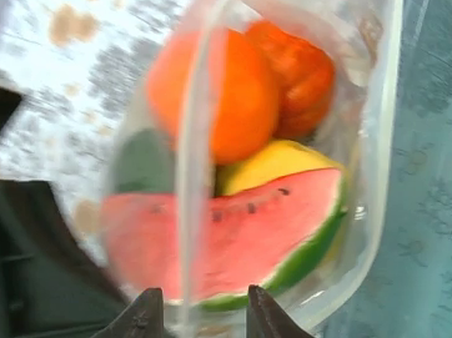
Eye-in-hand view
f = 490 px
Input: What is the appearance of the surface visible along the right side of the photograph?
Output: The surface on the right is blue-green with a faint floral pattern.
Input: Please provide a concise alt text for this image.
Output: A translucent container holds colorful produce items, seen from a camera beside a dark gripper.
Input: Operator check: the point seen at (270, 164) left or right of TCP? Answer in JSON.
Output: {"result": "right"}
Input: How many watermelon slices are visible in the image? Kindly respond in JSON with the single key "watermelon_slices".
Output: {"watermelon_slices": 1}
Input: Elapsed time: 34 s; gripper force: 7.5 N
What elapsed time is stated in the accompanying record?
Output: 34 s
